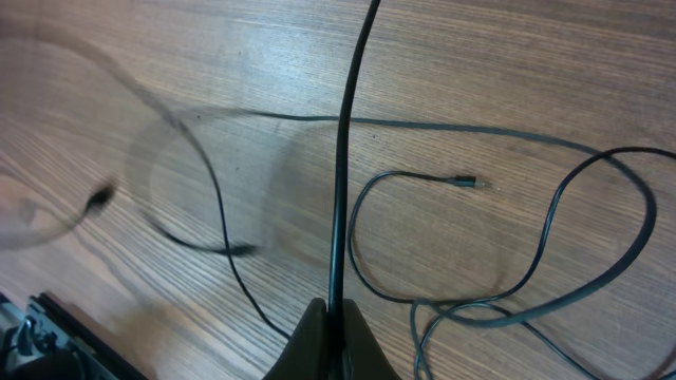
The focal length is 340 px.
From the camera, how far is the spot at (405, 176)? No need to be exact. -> ~0.30 m.
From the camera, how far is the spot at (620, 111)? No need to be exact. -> ~0.24 m.
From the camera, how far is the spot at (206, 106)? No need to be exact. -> ~0.39 m.
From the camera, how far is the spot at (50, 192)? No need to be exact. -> ~0.51 m.
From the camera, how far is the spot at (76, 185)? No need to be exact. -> ~0.49 m.
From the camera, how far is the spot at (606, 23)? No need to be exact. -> ~0.24 m.
